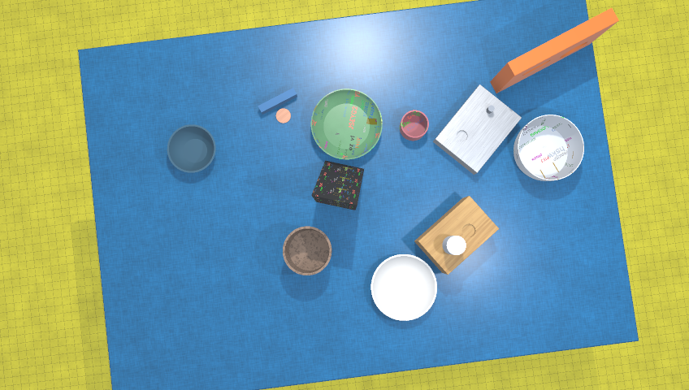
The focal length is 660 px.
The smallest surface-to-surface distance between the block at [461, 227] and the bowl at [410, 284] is 0.4 inches.
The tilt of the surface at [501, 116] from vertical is 90 deg.
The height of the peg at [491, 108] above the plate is 0.7 inches.
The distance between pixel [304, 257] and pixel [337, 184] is 6.4 inches.
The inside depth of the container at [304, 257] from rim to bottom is 2.6 inches.
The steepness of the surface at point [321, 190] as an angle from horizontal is 66 deg.
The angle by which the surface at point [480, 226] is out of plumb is 90 deg.
